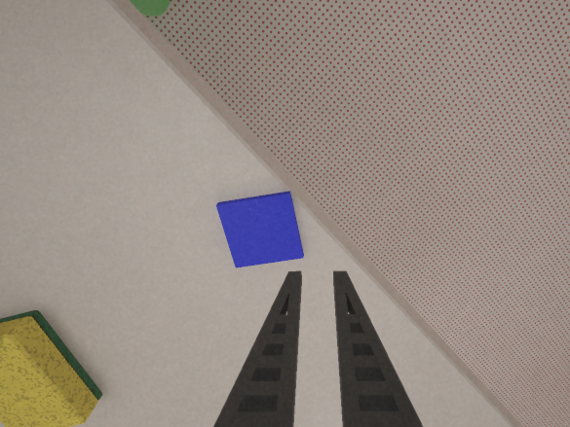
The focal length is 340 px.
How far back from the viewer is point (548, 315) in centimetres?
107.5

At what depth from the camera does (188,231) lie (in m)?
0.243

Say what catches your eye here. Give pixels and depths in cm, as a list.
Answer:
- sponge (21,373): 27.3 cm
- tile (261,229): 23.2 cm

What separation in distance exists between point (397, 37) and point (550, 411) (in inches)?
60.52

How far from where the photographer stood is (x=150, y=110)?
0.210 m

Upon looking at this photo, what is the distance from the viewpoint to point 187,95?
204 mm

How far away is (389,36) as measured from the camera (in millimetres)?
778

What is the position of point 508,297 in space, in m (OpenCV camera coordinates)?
(0.746, 0.277, 1.056)

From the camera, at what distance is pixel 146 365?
30.1 cm

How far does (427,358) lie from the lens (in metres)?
0.277

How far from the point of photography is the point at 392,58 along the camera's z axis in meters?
0.797

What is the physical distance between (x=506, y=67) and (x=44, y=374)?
1.012m

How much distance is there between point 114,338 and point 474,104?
0.908m

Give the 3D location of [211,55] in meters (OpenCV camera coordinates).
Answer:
(-0.174, -0.387, 0.835)
